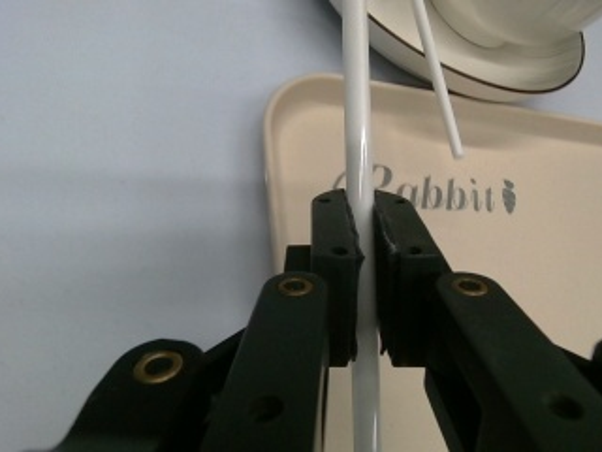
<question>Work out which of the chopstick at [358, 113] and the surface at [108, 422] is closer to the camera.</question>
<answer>surface at [108, 422]</answer>
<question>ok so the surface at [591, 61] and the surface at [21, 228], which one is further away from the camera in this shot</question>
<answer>surface at [591, 61]</answer>
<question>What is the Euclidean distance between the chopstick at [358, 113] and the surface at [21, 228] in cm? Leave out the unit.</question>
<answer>10.4</answer>
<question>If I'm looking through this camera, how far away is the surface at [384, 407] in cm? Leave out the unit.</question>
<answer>13.4</answer>
